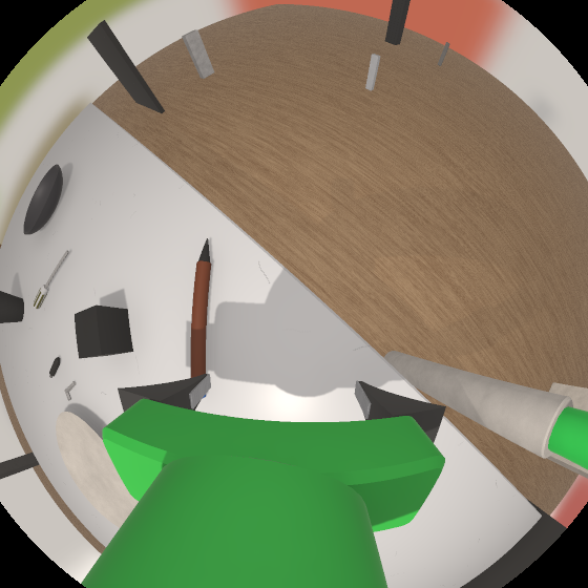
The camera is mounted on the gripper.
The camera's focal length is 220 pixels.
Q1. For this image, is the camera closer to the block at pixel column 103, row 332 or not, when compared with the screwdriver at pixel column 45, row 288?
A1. yes

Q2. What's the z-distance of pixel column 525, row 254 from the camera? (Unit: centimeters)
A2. 82.8

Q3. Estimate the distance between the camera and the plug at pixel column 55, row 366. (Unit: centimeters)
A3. 16.7

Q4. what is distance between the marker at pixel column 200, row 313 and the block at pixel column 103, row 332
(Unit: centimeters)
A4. 9.2

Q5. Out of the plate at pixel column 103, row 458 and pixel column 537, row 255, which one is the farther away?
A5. pixel column 537, row 255

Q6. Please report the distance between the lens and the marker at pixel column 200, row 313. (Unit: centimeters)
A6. 15.8

